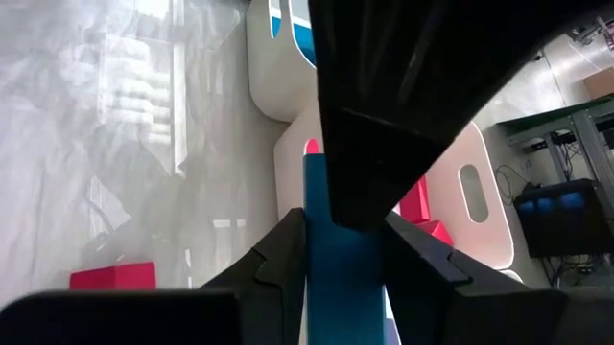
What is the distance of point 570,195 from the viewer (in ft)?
6.714

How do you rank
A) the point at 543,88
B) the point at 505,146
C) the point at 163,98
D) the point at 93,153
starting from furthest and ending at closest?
the point at 543,88
the point at 505,146
the point at 163,98
the point at 93,153

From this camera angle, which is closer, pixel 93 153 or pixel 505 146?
pixel 93 153

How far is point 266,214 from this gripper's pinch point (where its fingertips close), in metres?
0.135

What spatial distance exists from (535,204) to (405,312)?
270.0cm

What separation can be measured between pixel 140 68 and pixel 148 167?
0.073 meters

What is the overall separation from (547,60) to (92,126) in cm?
487.1

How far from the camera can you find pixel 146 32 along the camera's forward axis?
0.745 ft

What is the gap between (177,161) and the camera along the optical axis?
212 millimetres

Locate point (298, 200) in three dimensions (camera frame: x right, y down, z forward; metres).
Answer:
(-0.005, 0.019, 0.206)

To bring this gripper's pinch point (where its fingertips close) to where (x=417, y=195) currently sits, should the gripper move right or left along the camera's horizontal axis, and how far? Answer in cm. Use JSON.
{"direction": "right", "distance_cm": 10.0}

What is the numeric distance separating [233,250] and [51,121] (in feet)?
0.438

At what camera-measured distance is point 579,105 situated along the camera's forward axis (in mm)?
2251

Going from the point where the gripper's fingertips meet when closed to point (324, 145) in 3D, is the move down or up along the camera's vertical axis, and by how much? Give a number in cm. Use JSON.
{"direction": "up", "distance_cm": 2.4}

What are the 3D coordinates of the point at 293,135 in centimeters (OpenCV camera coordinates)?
(-1.0, -2.6, 22.3)

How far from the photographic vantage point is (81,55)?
19.7cm

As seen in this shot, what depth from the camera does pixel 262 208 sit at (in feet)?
0.778

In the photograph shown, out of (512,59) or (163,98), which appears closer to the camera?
(512,59)

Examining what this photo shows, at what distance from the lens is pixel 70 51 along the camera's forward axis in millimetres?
195

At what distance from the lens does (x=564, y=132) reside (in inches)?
98.01

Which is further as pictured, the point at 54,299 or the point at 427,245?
the point at 427,245

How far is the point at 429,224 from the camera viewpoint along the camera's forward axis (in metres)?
0.301

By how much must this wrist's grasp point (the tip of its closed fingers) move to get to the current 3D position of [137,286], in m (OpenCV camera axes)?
(-0.103, 0.044, 0.059)

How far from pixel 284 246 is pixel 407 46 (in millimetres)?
51

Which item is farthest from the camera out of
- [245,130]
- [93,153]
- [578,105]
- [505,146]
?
[505,146]

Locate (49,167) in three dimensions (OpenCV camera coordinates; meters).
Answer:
(-0.143, -0.003, 0.171)

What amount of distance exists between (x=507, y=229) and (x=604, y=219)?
7.653 feet
